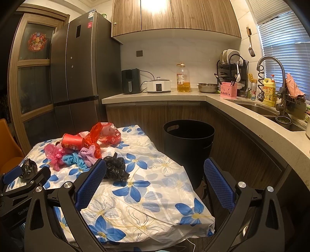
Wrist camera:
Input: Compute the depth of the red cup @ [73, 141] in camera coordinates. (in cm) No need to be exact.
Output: Its depth is about 37 cm.
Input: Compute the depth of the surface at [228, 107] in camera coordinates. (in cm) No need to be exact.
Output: Its depth is about 52 cm.
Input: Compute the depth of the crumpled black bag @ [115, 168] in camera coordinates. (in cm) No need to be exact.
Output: Its depth is about 32 cm.
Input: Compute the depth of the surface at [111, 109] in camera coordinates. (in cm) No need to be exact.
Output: Its depth is about 114 cm.
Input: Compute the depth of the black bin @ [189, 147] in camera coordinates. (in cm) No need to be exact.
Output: Its depth is about 41 cm.
